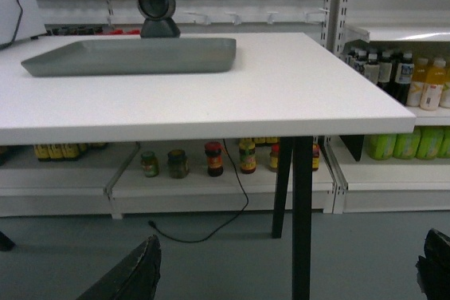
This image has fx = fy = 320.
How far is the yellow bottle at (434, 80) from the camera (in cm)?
119.0
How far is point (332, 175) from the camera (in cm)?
136.8
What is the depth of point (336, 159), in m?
1.47
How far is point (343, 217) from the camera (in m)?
1.38
